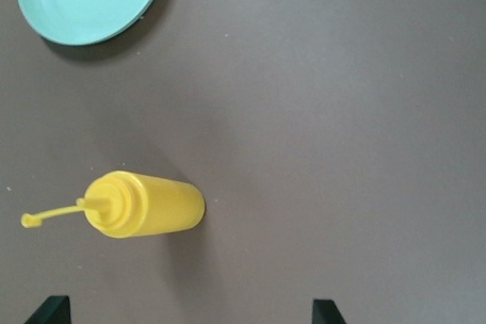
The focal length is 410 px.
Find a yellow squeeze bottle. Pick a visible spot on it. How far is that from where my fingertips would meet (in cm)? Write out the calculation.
Where the fingertips would meet: pixel (194, 307), depth ~ 16.4 cm
Yellow squeeze bottle: pixel (126, 204), depth ~ 29.1 cm
Forward = object depth - fingertip depth = 29.1 - 16.4 = 12.7 cm
Right of the fingertips ~ -5.7 cm
Down from the fingertips ~ -2.7 cm
Total distance = sqrt(forward**2 + right**2 + down**2) = sqrt(12.7**2 + (-5.7)**2 + (-2.7)**2) = 14.2 cm
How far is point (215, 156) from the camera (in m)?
0.42
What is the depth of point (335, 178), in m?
0.39
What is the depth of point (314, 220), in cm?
38.8
